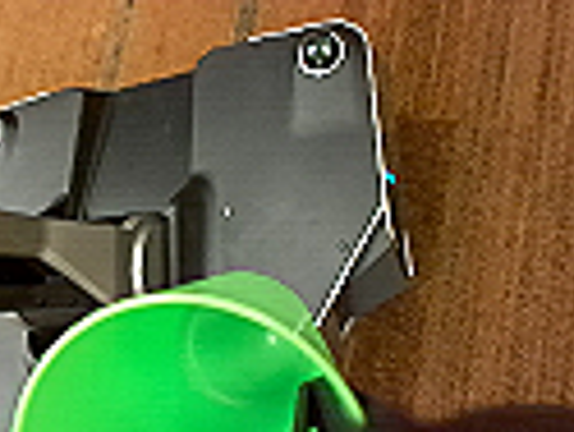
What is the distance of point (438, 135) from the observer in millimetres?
696

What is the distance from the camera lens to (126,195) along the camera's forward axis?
0.54 meters

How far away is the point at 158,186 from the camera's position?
0.53 m

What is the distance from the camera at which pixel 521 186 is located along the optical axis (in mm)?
655

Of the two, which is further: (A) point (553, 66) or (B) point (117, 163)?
(A) point (553, 66)

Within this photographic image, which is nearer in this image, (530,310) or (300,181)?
(300,181)

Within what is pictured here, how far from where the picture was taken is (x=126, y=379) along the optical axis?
0.16 m

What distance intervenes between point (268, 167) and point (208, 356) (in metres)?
0.32

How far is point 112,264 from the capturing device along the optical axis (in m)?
0.39

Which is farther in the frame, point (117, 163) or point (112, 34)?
point (112, 34)

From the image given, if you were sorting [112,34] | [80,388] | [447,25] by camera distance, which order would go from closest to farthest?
[80,388]
[447,25]
[112,34]

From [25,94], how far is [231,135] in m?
0.82

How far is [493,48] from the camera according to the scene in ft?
2.29

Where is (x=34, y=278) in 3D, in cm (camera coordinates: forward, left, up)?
(35.5, 22.3, -5.5)

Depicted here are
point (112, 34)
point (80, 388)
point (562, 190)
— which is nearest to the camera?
point (80, 388)

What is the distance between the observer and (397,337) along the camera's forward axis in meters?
0.66

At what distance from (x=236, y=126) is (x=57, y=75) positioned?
748 mm

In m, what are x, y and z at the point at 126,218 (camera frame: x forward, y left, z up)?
(0.516, 0.204, -0.003)

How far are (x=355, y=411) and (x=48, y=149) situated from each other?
60.6 cm

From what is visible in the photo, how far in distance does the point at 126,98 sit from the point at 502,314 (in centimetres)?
64.1

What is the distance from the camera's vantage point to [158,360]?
0.539ft

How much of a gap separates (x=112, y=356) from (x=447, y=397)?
610 mm

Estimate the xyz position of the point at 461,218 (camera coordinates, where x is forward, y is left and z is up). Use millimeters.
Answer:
(668, -273, -4)
